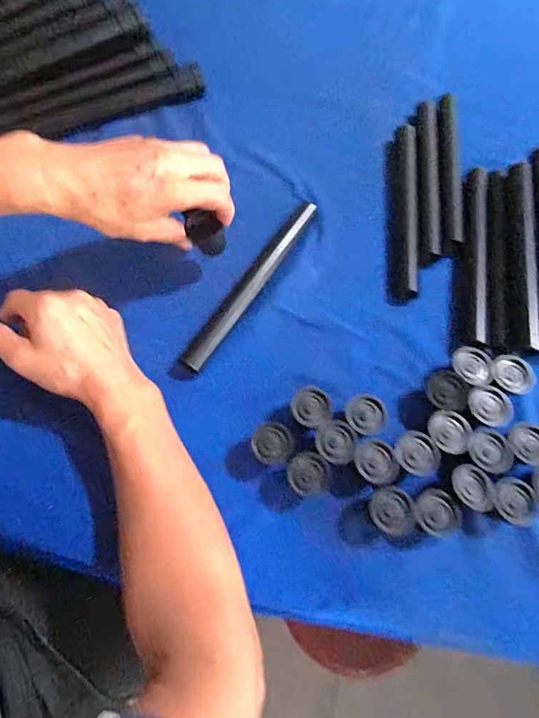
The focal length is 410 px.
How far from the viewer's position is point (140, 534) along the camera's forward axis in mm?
305

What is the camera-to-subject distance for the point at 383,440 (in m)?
0.347

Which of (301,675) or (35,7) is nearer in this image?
(35,7)

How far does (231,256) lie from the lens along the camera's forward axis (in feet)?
1.443

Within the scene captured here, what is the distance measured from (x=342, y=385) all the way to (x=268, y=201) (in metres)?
0.231

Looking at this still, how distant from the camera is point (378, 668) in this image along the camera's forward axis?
68.4 cm

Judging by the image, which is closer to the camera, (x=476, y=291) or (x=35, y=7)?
(x=476, y=291)

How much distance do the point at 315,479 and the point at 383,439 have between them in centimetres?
6.7

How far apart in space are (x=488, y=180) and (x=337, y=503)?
39.4 cm

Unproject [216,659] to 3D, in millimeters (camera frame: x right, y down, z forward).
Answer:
(-33, 189, 264)

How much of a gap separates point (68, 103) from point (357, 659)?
0.916 meters

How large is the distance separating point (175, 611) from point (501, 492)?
265 millimetres

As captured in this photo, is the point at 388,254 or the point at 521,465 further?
the point at 388,254

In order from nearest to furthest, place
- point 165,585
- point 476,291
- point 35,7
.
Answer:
point 165,585, point 476,291, point 35,7

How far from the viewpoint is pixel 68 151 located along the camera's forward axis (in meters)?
0.305

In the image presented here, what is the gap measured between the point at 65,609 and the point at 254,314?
1.128 ft

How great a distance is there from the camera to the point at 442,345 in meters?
0.398

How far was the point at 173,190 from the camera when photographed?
0.317 m

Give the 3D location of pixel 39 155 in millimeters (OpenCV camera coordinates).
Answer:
(-165, -147, 295)

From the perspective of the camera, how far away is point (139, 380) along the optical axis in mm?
367

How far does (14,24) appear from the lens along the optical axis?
1.613 feet

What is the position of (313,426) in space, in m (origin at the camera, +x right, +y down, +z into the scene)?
(0.039, 0.059, 0.355)

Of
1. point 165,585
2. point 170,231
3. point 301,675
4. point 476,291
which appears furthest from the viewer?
point 301,675
